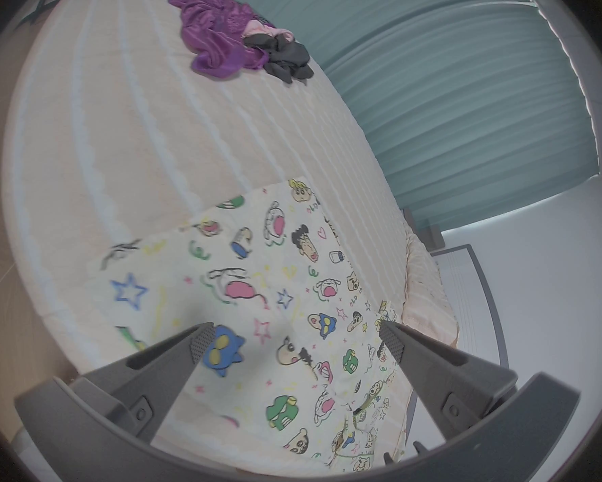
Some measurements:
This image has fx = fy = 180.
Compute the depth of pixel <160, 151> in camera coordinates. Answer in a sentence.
Pixel <160, 151> is at a depth of 14 cm.
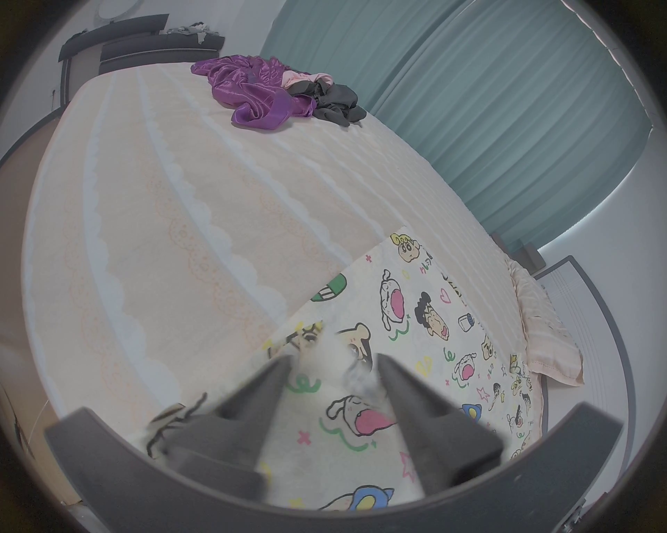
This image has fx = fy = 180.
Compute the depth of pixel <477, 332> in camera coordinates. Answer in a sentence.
Pixel <477, 332> is at a depth of 21 cm.
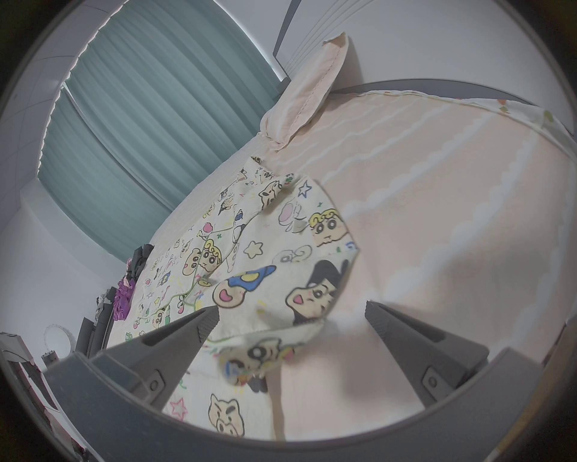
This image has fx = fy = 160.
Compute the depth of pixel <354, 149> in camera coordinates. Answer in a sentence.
Pixel <354, 149> is at a depth of 21 cm.
